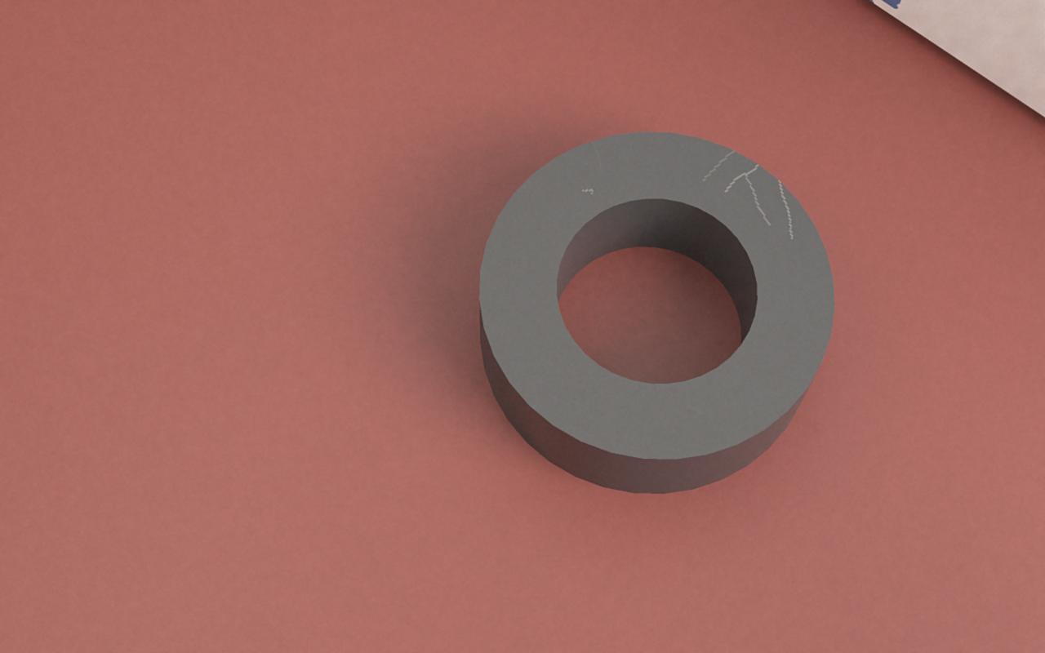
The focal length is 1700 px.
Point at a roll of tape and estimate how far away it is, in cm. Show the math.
Position in the image: (694, 222)
Edge pixels: (657, 132), (657, 493)
Size in the image = 493 - 132 = 361 px
Physical size ≈ 5.9 cm
Depth = focal length * physical size / size in the image = 1700 * 5.9 / 361 = 27.8 cm
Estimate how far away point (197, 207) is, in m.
0.295
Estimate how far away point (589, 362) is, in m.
0.265
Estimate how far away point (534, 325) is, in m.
0.267
